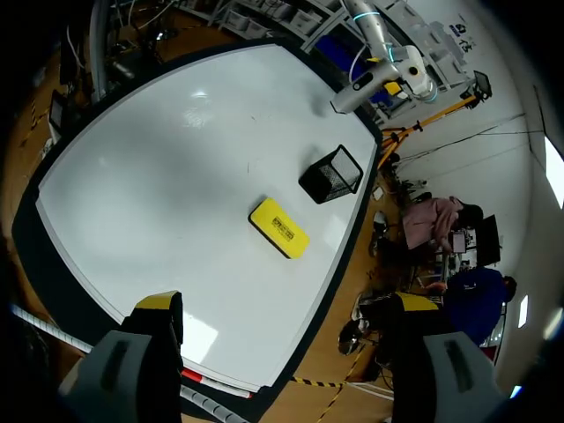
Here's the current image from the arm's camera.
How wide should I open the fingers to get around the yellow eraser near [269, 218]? 51 millimeters
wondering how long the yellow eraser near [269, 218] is 109 millimeters
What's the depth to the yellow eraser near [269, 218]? 300 millimeters
